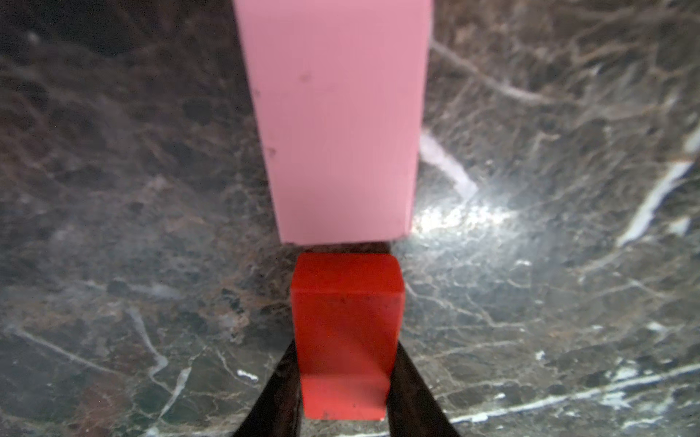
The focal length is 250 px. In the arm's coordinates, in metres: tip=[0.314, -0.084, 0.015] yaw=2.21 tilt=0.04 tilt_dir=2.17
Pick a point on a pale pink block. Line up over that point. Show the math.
Pale pink block: pixel (337, 121)
Spot straight below the gripper: (344, 350)
Error right in the image ≈ -0.001 m
Error up in the image ≈ 0.082 m
Image right, in the arm's axes = (cos(yaw), sin(yaw)) = (cos(2.21), sin(2.21)) = (-0.597, 0.803)
Image up, in the arm's axes = (-sin(yaw), cos(yaw)) = (-0.803, -0.597)
Move = error right × image right + error up × image up = -0.001 × (-0.597, 0.803) + 0.082 × (-0.803, -0.597) = (-0.065, -0.050) m
New position = tip + move = (0.314, -0.084) + (-0.065, -0.050) = (0.249, -0.134) m
Distance to move = √((-0.065)² + (-0.050)²) = 0.082 m
Lined up already (within 0.02 m)? 0.082 ≥ 0.02, so no
